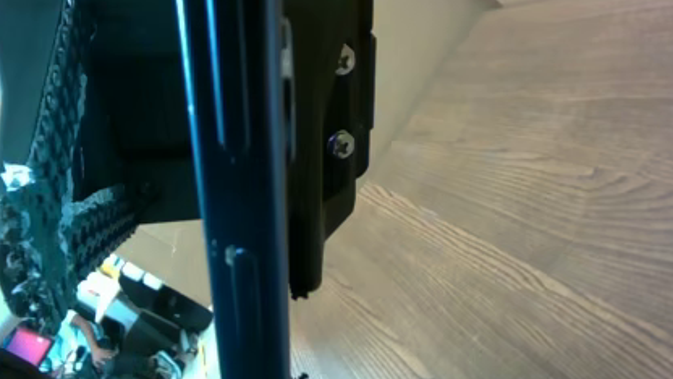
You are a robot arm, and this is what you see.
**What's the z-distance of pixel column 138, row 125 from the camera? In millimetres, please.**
Somewhere near 136 mm.

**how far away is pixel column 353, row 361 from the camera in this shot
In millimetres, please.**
Its depth is about 723 mm.

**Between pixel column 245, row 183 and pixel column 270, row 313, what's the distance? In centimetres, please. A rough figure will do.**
Roughly 2 cm.

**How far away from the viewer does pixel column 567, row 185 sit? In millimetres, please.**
About 600 mm.

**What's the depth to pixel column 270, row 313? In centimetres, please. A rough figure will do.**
I'd say 7 cm.

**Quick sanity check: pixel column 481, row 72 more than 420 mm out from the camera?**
Yes

